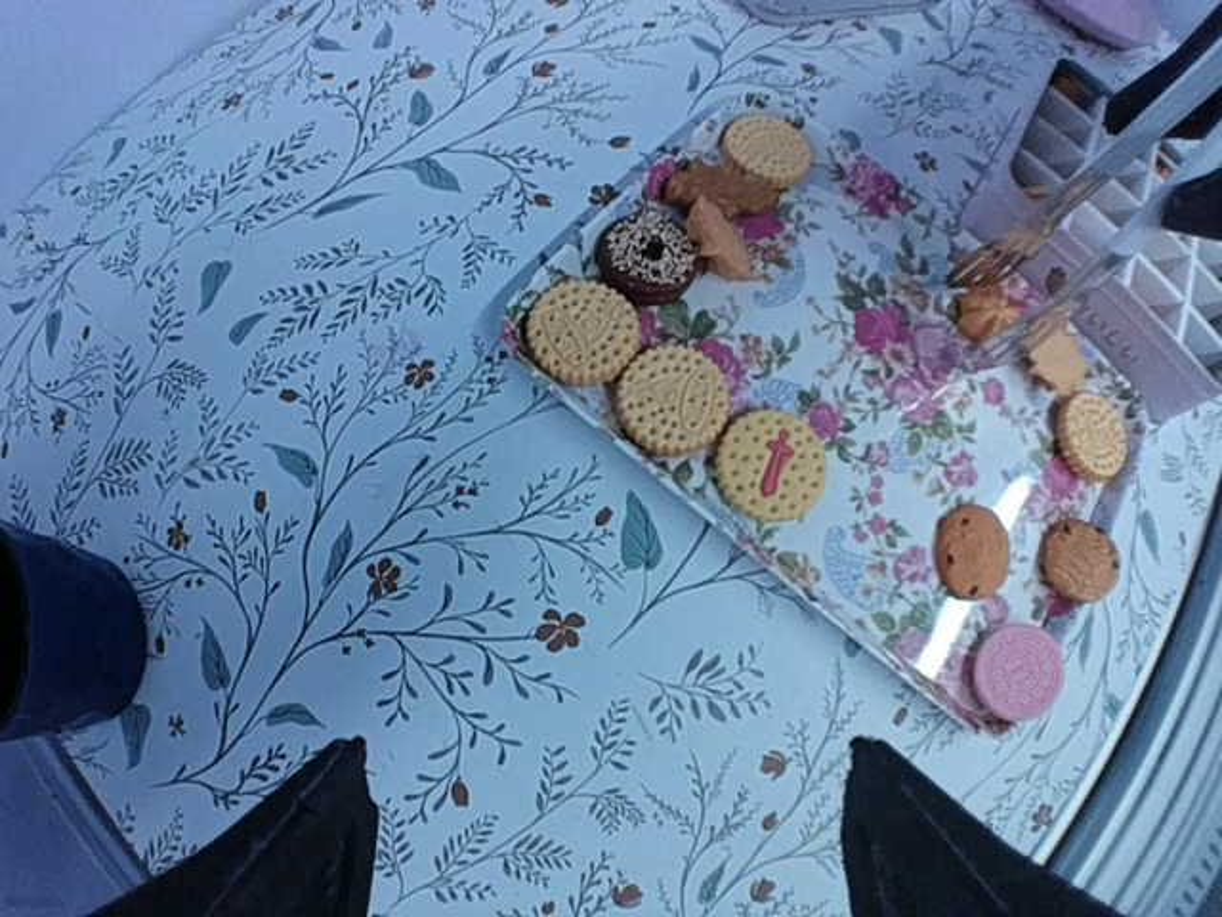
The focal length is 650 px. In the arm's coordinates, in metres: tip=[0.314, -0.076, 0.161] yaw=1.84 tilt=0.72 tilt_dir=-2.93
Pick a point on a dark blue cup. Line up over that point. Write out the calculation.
Dark blue cup: at (73, 640)
Spot straight below the gripper: (591, 691)
Gap right in the image ≈ -0.201 m
Gap up in the image ≈ 0.006 m
Image right, in the arm's axes = (cos(yaw), sin(yaw)) = (cos(1.84), sin(1.84)) = (-0.266, 0.964)
Image up, in the arm's axes = (-sin(yaw), cos(yaw)) = (-0.964, -0.266)
Move = gap right × image right + gap up × image up = -0.201 × (-0.266, 0.964) + 0.006 × (-0.964, -0.266) = (0.048, -0.195) m
Goal = tip + move = (0.314, -0.076) + (0.048, -0.195) = (0.362, -0.271) m
Length of the move = √(0.048² + (-0.195)²) = 0.201 m
Already lined up (within 0.02 m)? 0.201 ≥ 0.02, so no
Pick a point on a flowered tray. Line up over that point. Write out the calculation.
Flowered tray: at (842, 339)
Spot straight below the gripper: (591, 691)
Gap right in the image ≈ 0.118 m
Gap up in the image ≈ 0.153 m
Image right, in the arm's axes = (cos(yaw), sin(yaw)) = (cos(1.84), sin(1.84)) = (-0.266, 0.964)
Image up, in the arm's axes = (-sin(yaw), cos(yaw)) = (-0.964, -0.266)
Move = gap right × image right + gap up × image up = 0.118 × (-0.266, 0.964) + 0.153 × (-0.964, -0.266) = (-0.179, 0.073) m
Goal = tip + move = (0.314, -0.076) + (-0.179, 0.073) = (0.135, -0.003) m
Length of the move = √((-0.179)² + 0.073²) = 0.193 m
Already lined up (within 0.02 m)? 0.193 ≥ 0.02, so no
